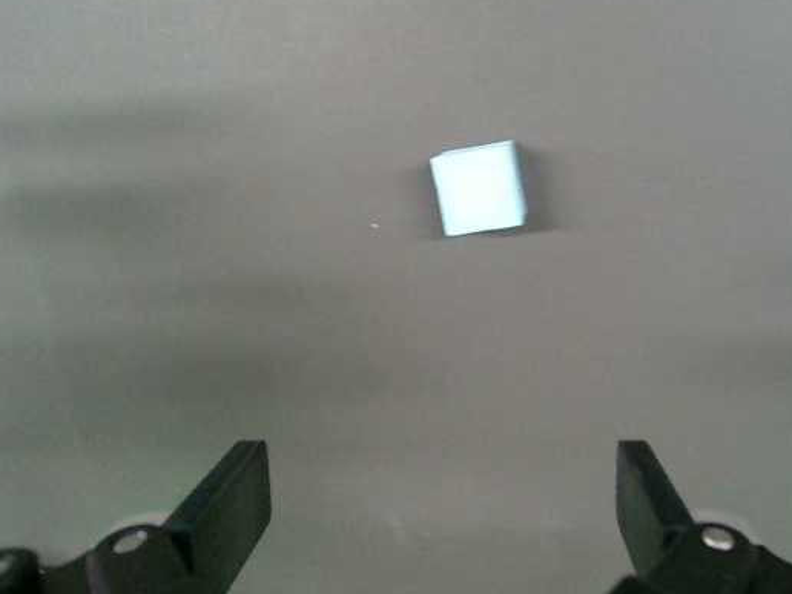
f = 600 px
the light blue block grasp width: 6.4 centimetres
the light blue block z distance from camera: 44.7 centimetres
